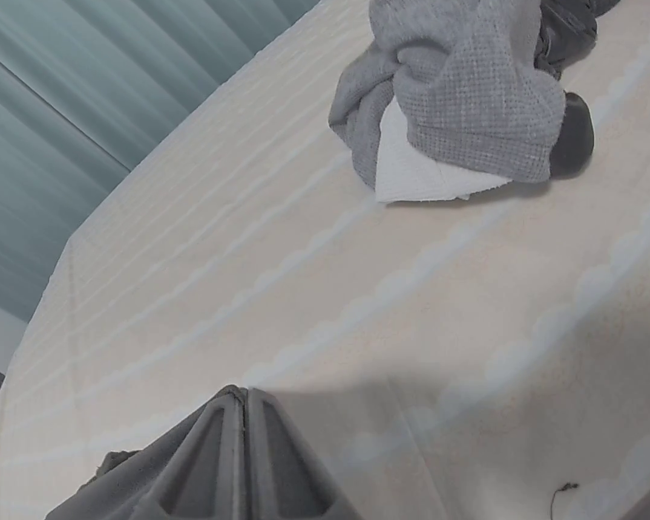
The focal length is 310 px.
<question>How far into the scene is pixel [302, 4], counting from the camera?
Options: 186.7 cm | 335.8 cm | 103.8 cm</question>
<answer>103.8 cm</answer>
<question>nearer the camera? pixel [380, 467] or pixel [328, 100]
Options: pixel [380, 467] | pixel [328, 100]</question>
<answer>pixel [380, 467]</answer>
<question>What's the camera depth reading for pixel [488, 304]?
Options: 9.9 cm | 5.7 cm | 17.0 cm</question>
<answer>17.0 cm</answer>
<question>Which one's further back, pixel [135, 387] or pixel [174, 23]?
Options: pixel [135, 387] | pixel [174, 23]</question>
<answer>pixel [174, 23]</answer>
